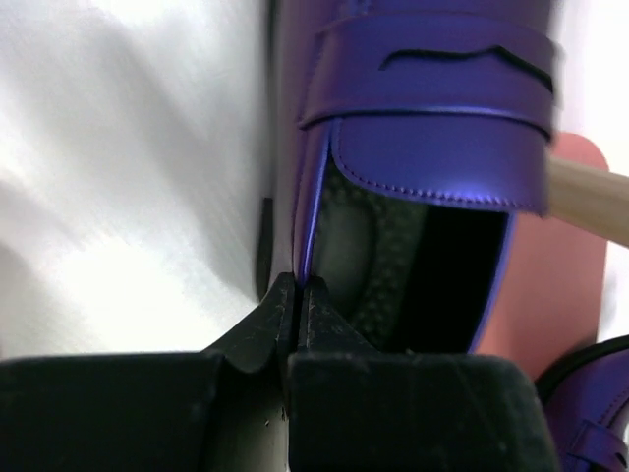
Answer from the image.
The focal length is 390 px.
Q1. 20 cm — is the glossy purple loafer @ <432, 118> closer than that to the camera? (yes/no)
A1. yes

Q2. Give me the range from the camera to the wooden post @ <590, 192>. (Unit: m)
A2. 0.191 m

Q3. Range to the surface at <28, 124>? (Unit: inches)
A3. 5.9 in

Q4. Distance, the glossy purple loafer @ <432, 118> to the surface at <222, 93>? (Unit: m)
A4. 0.107 m

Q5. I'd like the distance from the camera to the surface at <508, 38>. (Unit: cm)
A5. 10.8 cm

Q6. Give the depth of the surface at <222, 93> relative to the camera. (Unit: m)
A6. 0.175 m

